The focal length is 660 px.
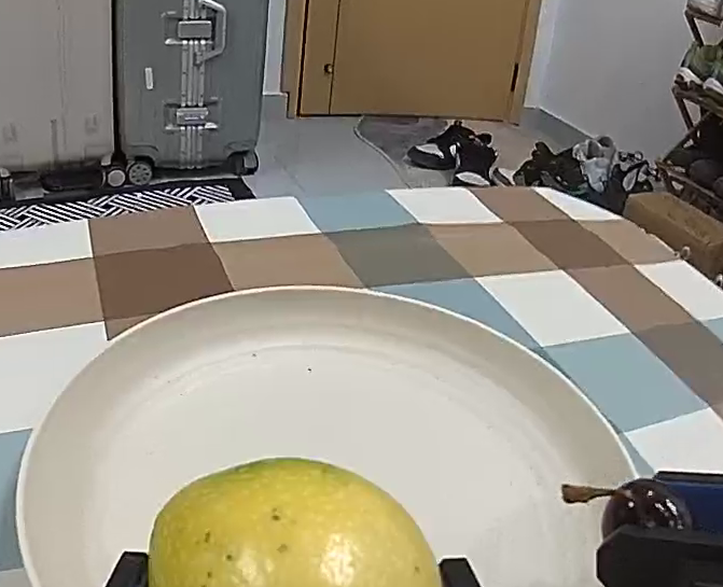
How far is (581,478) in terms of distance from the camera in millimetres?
224

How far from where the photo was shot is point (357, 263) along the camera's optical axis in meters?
0.363

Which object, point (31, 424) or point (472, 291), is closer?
point (31, 424)

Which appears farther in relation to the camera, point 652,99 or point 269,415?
point 652,99

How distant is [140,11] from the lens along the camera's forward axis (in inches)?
52.36

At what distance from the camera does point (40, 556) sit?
15.0 centimetres

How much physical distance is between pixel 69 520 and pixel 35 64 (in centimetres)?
142.1

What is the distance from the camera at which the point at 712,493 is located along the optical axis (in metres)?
0.149

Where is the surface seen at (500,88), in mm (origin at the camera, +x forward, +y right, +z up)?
(2378, 526, 776)

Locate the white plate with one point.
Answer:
(311, 391)

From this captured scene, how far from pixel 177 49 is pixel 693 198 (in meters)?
1.279

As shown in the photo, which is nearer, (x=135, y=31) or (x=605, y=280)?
(x=605, y=280)

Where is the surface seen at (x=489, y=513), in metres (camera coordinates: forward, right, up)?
(0.216, 0.045, -0.074)

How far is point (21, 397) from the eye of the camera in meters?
0.235

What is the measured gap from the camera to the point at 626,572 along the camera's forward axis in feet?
0.444

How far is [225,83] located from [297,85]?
647 millimetres

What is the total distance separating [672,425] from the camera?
279 mm

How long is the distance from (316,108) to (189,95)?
2.494 feet
